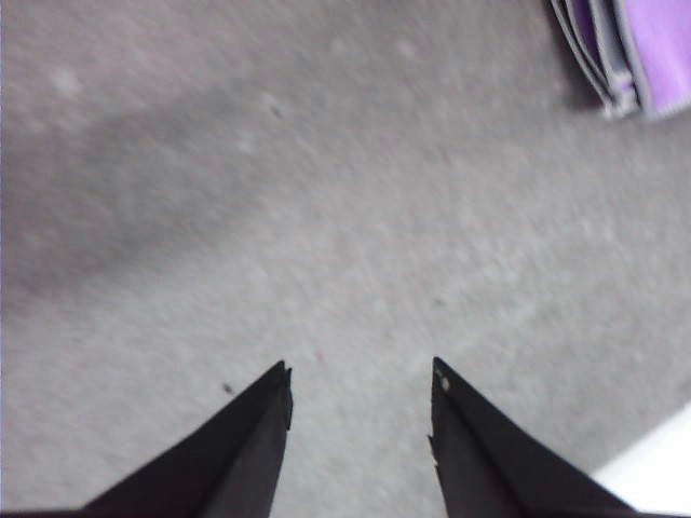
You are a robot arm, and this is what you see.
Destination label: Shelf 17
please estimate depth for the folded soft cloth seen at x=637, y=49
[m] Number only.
0.263

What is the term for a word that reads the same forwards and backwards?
A word that reads the same forwards and backwards is called a palindrome.

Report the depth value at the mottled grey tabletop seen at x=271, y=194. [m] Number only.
0.224

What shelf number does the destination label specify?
The destination label specifies shelf 17.

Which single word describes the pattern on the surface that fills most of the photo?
Speckled

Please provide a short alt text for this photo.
Two dark gripper fingers point across a grey surface towards a folded purple item in the top right corner.

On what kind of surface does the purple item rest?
A flat grey surface

